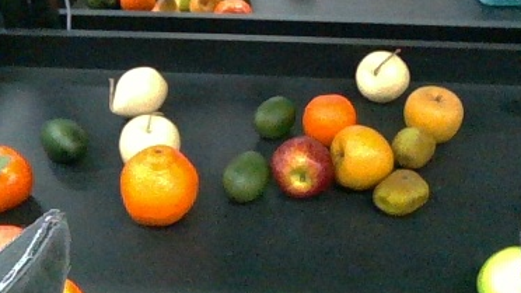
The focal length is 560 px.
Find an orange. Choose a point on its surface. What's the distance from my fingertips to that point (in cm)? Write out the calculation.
Where the fingertips would meet: at (289, 233), depth ≈ 10.0 cm
Orange: at (158, 178), depth ≈ 66.2 cm
Ahead = object depth - fingertip depth = 66.2 - 10.0 = 56.2 cm
Right of the fingertips ≈ -11.0 cm
Down from the fingertips ≈ 6.1 cm
Distance = sqrt(ahead^2 + right^2 + down^2) = sqrt(56.2^2 + (-11.0)^2 + 6.1^2) = 57.6 cm
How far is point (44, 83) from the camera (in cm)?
101.5
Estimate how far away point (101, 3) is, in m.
1.37
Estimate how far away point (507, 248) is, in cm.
60.9
